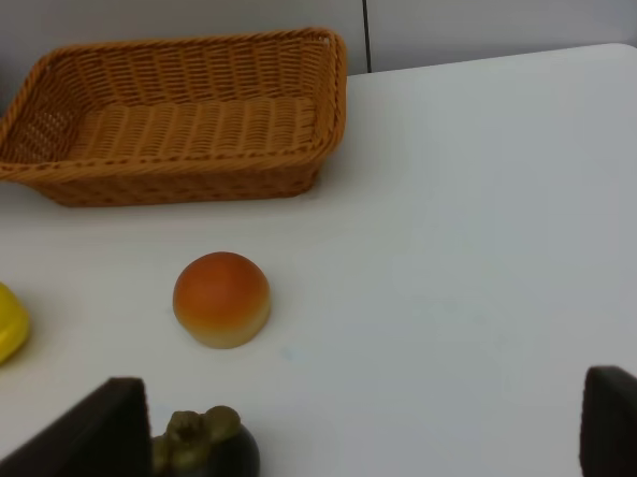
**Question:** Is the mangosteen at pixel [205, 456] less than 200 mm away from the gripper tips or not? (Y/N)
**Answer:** N

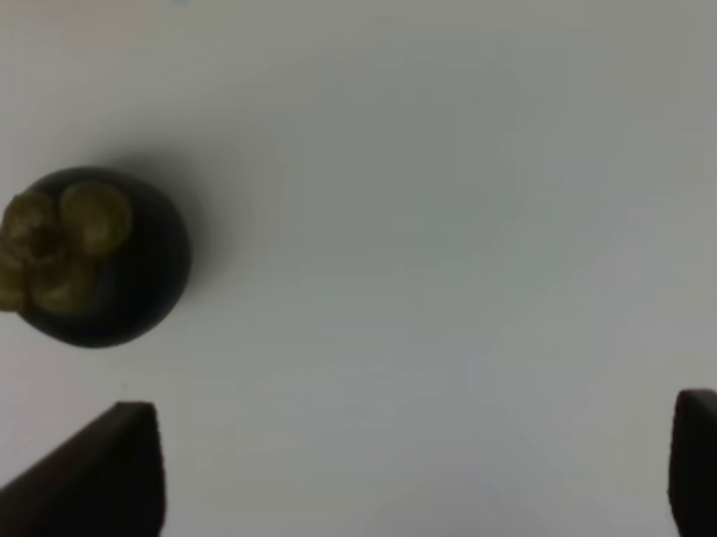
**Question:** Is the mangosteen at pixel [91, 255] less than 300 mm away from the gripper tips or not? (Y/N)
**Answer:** Y

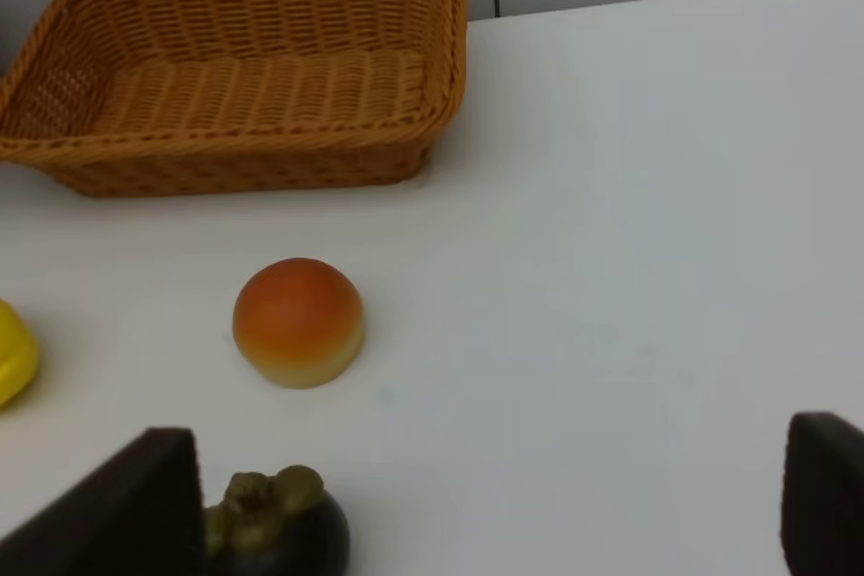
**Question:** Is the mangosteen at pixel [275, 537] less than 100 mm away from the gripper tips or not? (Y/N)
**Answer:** N

